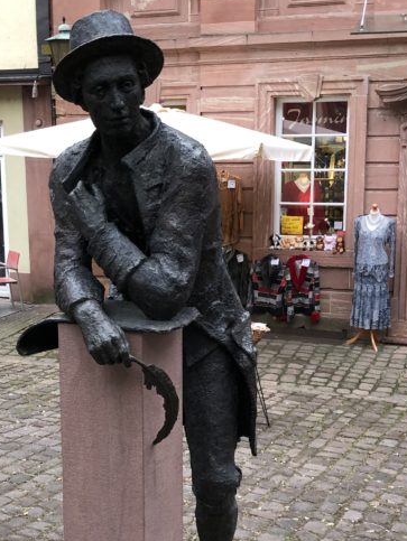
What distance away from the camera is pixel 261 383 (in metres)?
9.26

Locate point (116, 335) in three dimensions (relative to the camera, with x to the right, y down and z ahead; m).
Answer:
(-0.26, 0.19, 2.72)

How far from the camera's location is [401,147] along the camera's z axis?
1119 cm

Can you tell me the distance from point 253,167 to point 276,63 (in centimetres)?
128

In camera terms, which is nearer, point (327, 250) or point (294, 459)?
point (294, 459)

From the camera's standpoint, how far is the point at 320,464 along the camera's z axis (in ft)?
22.3

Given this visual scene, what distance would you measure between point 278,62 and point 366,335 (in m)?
3.51

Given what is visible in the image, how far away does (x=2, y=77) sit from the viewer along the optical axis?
13.2 meters

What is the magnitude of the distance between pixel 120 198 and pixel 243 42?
357 inches

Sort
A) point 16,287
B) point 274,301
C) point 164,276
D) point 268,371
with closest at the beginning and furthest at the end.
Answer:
point 164,276, point 268,371, point 274,301, point 16,287

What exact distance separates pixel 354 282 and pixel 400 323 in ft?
2.53

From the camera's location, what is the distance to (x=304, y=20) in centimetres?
1160

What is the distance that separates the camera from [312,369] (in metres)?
9.93

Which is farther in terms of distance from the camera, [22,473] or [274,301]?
[274,301]

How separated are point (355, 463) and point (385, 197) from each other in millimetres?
5230

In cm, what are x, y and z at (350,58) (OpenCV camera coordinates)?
(172, -249, 1138)

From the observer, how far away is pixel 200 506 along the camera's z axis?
3.39 metres

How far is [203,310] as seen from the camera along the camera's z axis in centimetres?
323

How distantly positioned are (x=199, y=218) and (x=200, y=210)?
29mm

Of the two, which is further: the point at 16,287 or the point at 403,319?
the point at 16,287

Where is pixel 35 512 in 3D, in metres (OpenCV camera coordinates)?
(-1.05, 1.51, 5.66)

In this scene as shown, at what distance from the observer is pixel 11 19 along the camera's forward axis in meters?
13.4

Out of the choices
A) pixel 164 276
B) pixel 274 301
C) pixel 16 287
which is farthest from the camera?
pixel 16 287
